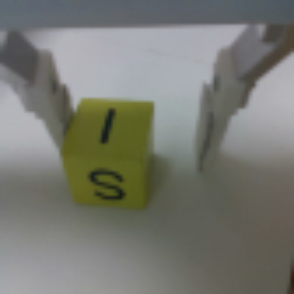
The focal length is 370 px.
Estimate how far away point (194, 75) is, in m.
0.231
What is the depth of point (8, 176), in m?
0.182
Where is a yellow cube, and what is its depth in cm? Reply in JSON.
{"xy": [106, 152], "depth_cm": 14.5}
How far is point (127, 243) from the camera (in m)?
0.159
